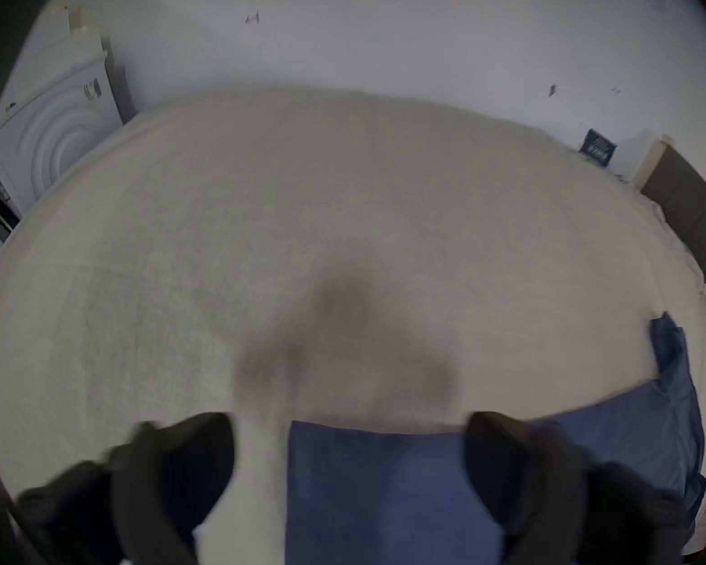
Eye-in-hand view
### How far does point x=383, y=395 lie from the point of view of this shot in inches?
6.0 in

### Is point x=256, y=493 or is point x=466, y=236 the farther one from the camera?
point x=466, y=236

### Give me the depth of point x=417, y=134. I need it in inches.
15.6 in

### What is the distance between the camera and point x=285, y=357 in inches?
6.4 in

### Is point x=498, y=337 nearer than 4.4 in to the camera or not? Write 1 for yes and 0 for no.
0

